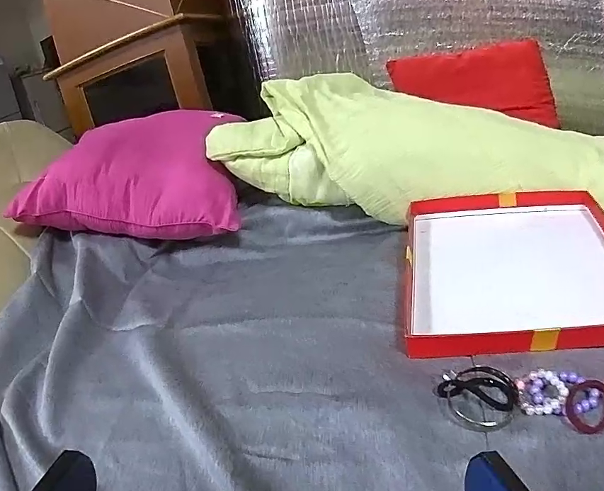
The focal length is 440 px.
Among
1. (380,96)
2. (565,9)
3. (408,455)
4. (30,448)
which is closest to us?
(408,455)

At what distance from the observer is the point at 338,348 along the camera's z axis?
0.422 metres

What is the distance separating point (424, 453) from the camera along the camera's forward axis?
0.288 m

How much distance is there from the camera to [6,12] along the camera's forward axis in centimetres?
365.1

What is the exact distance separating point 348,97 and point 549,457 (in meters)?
0.599

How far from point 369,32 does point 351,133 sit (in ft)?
2.010

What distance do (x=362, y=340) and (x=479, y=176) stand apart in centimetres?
29.9

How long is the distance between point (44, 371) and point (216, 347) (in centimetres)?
24.8

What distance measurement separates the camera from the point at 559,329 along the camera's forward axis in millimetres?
337

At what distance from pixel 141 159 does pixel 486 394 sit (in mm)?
613

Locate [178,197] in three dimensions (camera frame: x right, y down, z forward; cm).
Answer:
(-19.0, -7.9, 65.7)

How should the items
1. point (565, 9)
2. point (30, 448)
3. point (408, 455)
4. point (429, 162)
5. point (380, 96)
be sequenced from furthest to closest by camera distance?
1. point (565, 9)
2. point (380, 96)
3. point (429, 162)
4. point (30, 448)
5. point (408, 455)

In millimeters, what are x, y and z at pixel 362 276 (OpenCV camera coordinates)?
(76, 38, 540)

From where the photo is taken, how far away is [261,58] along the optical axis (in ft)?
3.726

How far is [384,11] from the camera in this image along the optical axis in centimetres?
101.3

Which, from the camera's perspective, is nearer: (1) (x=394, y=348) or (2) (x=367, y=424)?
(2) (x=367, y=424)

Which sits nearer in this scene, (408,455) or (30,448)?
(408,455)

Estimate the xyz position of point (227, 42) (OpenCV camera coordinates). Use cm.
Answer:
(-19.8, -58.7, 113.1)

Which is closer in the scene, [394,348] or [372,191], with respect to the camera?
[394,348]

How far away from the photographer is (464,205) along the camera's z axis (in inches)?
22.66

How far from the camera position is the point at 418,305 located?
455mm

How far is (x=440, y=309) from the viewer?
0.439 m

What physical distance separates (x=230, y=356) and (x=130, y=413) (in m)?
0.121
